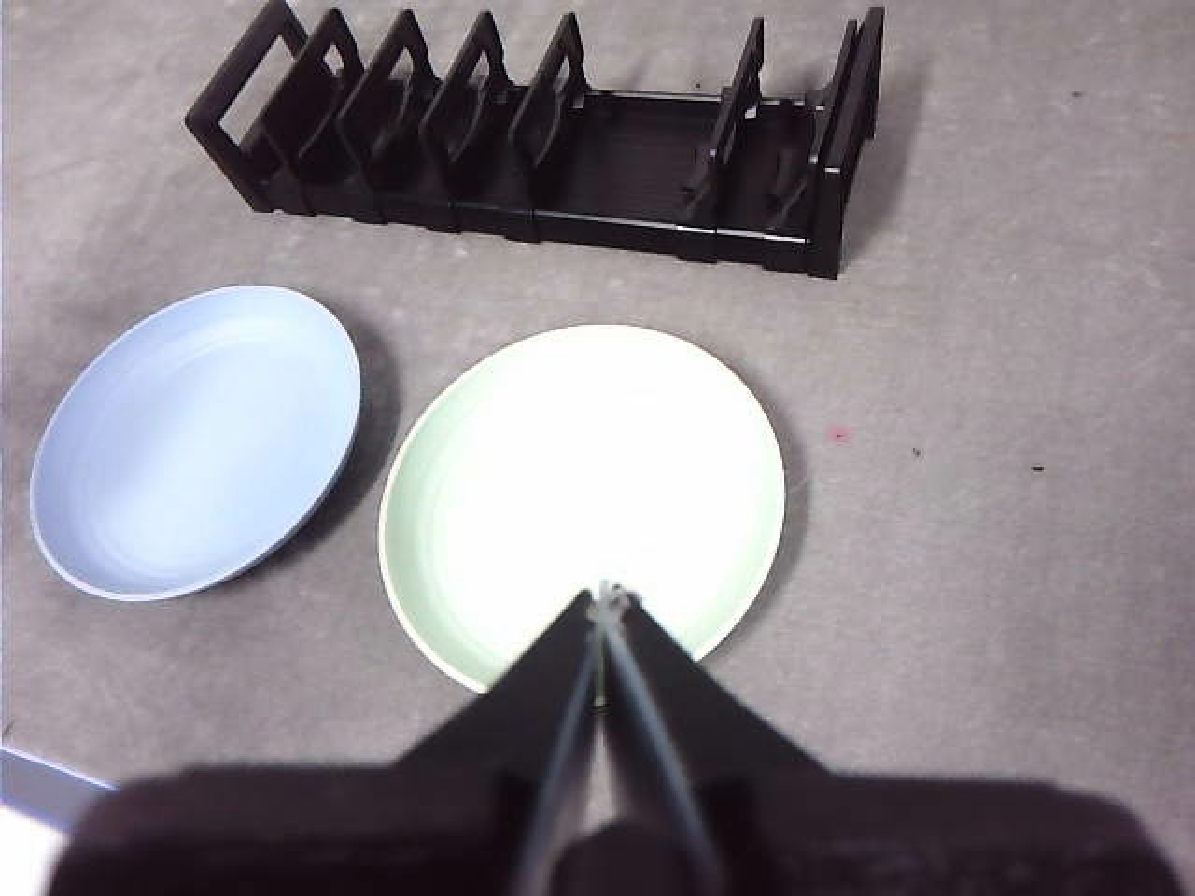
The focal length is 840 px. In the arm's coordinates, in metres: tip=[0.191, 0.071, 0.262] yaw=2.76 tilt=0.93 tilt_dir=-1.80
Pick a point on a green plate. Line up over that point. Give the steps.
Green plate: at (583, 495)
Going straight down, the gripper lands at: (723, 822)
Gap right in the picture ≈ -0.062 m
Gap up in the picture ≈ 0.154 m
Picture right, in the arm's axes = (cos(yaw), sin(yaw)) = (cos(2.76), sin(2.76)) = (-0.928, 0.372)
Picture up, in the arm's axes = (-sin(yaw), cos(yaw)) = (-0.372, -0.928)
Move = gap right × picture right + gap up × picture up = -0.062 × (-0.928, 0.372) + 0.154 × (-0.372, -0.928) = (0.000, -0.166) m
Target = tip + move = (0.191, 0.071) + (0.000, -0.166) = (0.191, -0.095) m
Length of the move = √(0.000² + (-0.166)²) = 0.166 m
Lined up to begin with (within 0.02 m)? 0.166 ≥ 0.02, so no
